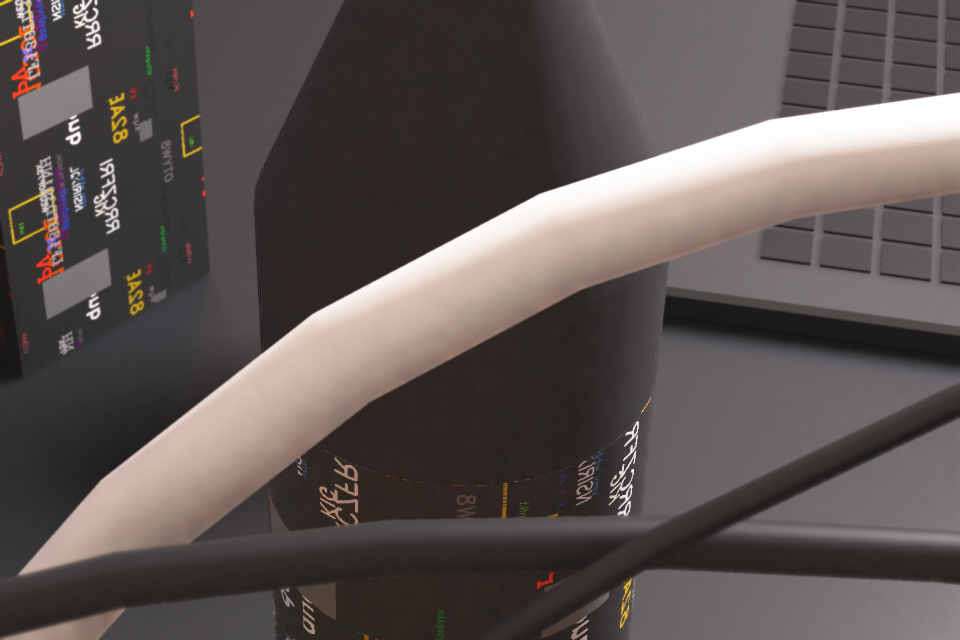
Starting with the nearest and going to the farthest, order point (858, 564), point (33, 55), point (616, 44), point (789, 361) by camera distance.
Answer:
point (858, 564), point (33, 55), point (789, 361), point (616, 44)

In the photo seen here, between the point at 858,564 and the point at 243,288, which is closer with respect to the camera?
the point at 858,564

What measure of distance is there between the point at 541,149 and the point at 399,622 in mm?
102

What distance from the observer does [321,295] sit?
34.4 cm

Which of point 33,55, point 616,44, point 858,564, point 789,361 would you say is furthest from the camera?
point 616,44

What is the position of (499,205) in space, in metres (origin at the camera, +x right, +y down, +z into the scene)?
(0.003, -0.019, 0.332)

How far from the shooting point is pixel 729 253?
65.1 centimetres

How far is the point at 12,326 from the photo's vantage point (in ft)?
1.97

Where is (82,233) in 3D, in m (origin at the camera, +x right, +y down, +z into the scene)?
(-0.118, -0.026, 0.601)

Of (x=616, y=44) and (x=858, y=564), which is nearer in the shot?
(x=858, y=564)

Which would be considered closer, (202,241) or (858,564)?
(858,564)

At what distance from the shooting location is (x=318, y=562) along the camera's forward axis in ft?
0.64

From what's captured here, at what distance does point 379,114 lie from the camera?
1.089 ft

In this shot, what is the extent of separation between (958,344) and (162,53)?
0.845ft

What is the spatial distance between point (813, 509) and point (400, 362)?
0.38 m

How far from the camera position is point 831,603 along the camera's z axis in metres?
0.55

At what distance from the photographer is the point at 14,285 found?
590mm

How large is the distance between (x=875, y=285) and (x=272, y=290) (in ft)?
1.06

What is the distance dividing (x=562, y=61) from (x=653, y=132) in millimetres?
378

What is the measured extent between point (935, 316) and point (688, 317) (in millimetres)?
76

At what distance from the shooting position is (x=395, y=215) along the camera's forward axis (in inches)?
13.15

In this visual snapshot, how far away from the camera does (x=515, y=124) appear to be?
1.081 ft

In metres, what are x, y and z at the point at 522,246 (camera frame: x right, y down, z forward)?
(0.004, -0.008, 0.210)
